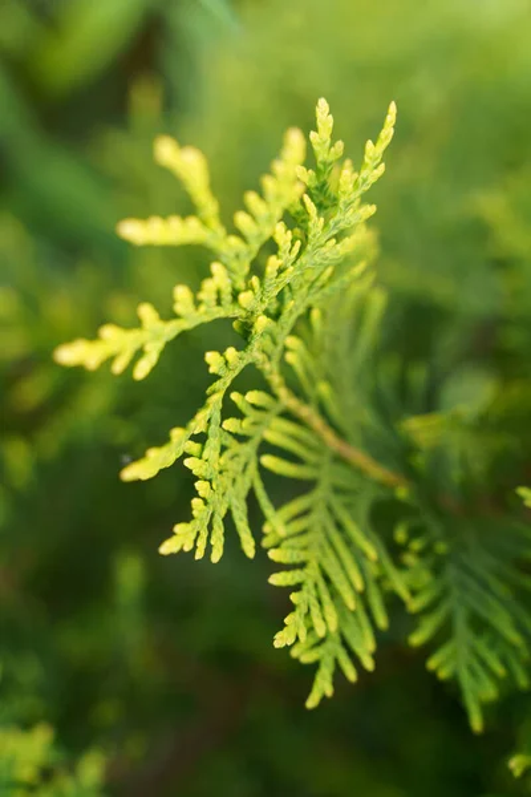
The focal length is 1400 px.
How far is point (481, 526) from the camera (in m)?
0.234
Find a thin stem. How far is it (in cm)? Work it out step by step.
Pixel: (332, 436)
Endpoints: (264, 371), (406, 486)
Size in the image = sqrt((406 - 264)^2 + (486 - 371)^2) = 183 px
True size: about 2.9 cm
Distance from the camera = focal length * true size / size in the image = 1400 * 2.9 / 183 = 22.2 cm
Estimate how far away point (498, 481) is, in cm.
24.7
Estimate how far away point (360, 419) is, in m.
0.227
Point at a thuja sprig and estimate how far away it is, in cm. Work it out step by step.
Pixel: (274, 413)
Endpoints: (290, 132), (311, 706)
Size in the image = sqrt((311 - 290)^2 + (706 - 132)^2) = 574 px
True size: about 8.0 cm
Distance from the camera = focal length * true size / size in the image = 1400 * 8.0 / 574 = 19.5 cm
